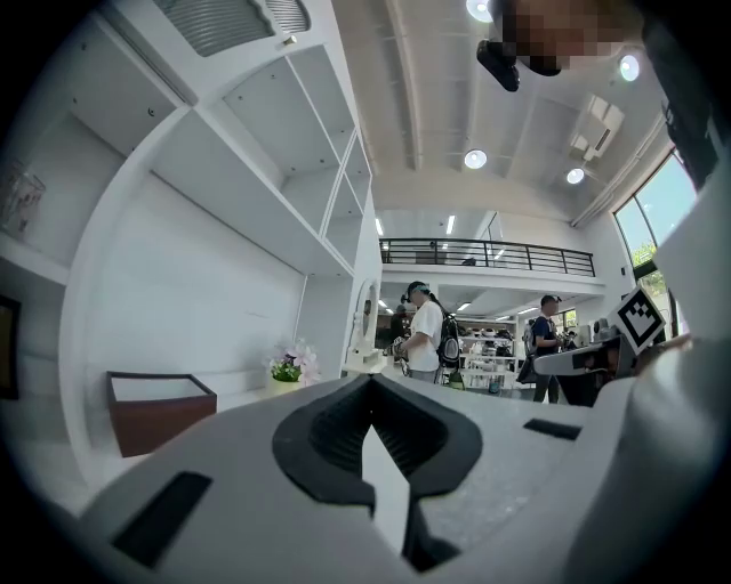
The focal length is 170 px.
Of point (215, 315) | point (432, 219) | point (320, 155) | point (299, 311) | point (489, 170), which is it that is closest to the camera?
point (215, 315)

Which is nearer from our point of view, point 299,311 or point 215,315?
point 215,315

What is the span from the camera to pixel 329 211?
507 mm

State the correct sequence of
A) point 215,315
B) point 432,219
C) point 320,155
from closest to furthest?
1. point 215,315
2. point 320,155
3. point 432,219

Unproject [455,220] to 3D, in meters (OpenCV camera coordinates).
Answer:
(2.780, -2.255, 4.922)

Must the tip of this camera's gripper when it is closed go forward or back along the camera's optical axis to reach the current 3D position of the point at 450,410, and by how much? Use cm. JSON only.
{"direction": "back", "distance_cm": 4.6}

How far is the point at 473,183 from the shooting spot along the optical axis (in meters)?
4.141

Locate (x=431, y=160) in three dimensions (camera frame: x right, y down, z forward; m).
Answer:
(1.837, -3.801, 4.119)

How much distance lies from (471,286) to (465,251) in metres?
1.122

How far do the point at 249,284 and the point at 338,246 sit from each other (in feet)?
1.376

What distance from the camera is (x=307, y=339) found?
713mm

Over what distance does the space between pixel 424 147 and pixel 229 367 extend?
5.757m

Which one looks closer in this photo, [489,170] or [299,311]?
[299,311]

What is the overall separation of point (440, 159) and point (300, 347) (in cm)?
573.4

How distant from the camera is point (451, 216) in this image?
4.925 m

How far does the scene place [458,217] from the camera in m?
4.835

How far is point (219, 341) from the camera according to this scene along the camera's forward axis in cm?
40.6

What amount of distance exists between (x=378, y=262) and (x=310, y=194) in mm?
1867

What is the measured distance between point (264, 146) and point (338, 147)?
0.289 m

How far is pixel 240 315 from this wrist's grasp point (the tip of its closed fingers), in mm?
555

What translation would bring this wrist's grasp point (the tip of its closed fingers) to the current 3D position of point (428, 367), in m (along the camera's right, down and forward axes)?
(0.499, 0.578, 1.206)

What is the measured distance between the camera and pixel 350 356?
1360mm

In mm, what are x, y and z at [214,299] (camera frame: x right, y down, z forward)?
(-429, 22, 392)

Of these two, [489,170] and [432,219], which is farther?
[432,219]

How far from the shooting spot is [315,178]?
54.5 cm

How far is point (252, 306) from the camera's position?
528mm

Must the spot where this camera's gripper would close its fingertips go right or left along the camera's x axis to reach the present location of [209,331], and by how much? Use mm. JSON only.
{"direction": "left", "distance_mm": 447}
